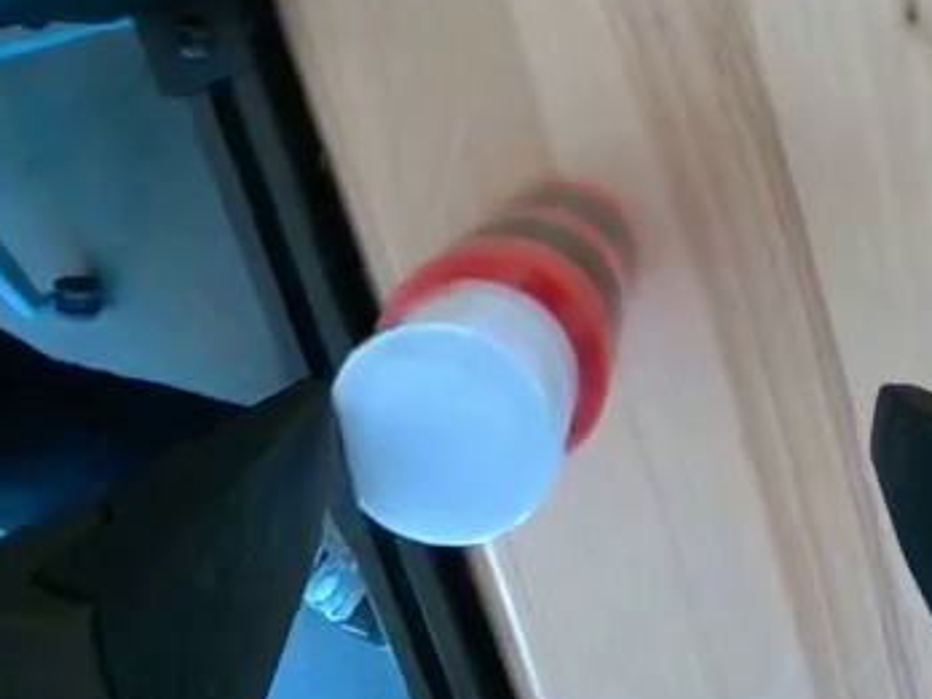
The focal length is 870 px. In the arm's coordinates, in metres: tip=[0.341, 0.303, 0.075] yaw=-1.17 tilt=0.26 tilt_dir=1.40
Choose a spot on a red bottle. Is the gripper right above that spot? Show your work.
Red bottle: at (486, 373)
Where the gripper would land: (628, 382)
Error right in the image ≈ -0.013 m
Error up in the image ≈ 0.010 m
Image right, in the arm's axes = (cos(yaw), sin(yaw)) = (cos(-1.17), sin(-1.17)) = (0.390, -0.921)
Image up, in the arm's axes = (-sin(yaw), cos(yaw)) = (0.921, 0.390)
Move = error right × image right + error up × image up = -0.013 × (0.390, -0.921) + 0.010 × (0.921, 0.390) = (0.004, 0.016) m
Target = tip + move = (0.341, 0.303) + (0.004, 0.016) = (0.345, 0.319) m
Distance to move = √(0.004² + 0.016²) = 0.016 m
Lined up (within 0.02 m)? 0.016 < 0.02, so yes
